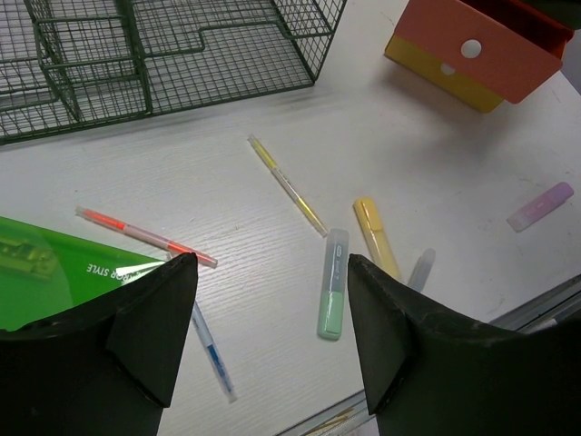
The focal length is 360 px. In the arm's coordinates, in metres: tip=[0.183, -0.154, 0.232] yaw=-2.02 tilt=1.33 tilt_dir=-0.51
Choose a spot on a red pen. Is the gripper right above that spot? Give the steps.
Red pen: at (145, 236)
Where the gripper would land: (227, 333)
Offset right in the picture ≈ -0.091 m
Offset up in the picture ≈ 0.092 m
Picture right, in the arm's axes = (cos(yaw), sin(yaw)) = (cos(-2.02), sin(-2.02)) = (-0.434, -0.901)
Picture up, in the arm's axes = (-sin(yaw), cos(yaw)) = (0.901, -0.434)
Move = offset right × picture right + offset up × picture up = -0.091 × (-0.434, -0.901) + 0.092 × (0.901, -0.434) = (0.122, 0.042) m
New position = tip + move = (0.183, -0.154) + (0.122, 0.042) = (0.305, -0.112) m
Length of the move = √(0.122² + 0.042²) = 0.129 m
Lined up (within 0.02 m)? 0.129 ≥ 0.02, so no
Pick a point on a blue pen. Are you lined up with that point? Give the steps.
Blue pen: at (211, 350)
Where the gripper would land: (227, 333)
Offset right in the picture ≈ -0.015 m
Offset up in the picture ≈ -0.016 m
Picture right, in the arm's axes = (cos(yaw), sin(yaw)) = (cos(-2.02), sin(-2.02)) = (-0.434, -0.901)
Picture up, in the arm's axes = (-sin(yaw), cos(yaw)) = (0.901, -0.434)
Move = offset right × picture right + offset up × picture up = -0.015 × (-0.434, -0.901) + (-0.016) × (0.901, -0.434) = (-0.008, 0.020) m
New position = tip + move = (0.183, -0.154) + (-0.008, 0.020) = (0.175, -0.134) m
Length of the move = √((-0.008)² + 0.020²) = 0.022 m
Lined up (within 0.02 m)? 0.022 ≥ 0.02, so no
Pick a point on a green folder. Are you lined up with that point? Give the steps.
Green folder: at (54, 291)
Where the gripper would land: (227, 333)
Offset right in the picture ≈ -0.160 m
Offset up in the picture ≈ 0.030 m
Picture right, in the arm's axes = (cos(yaw), sin(yaw)) = (cos(-2.02), sin(-2.02)) = (-0.434, -0.901)
Picture up, in the arm's axes = (-sin(yaw), cos(yaw)) = (0.901, -0.434)
Move = offset right × picture right + offset up × picture up = -0.160 × (-0.434, -0.901) + 0.030 × (0.901, -0.434) = (0.096, 0.131) m
New position = tip + move = (0.183, -0.154) + (0.096, 0.131) = (0.279, -0.023) m
Length of the move = √(0.096² + 0.131²) = 0.162 m
Lined up (within 0.02 m)? 0.162 ≥ 0.02, so no
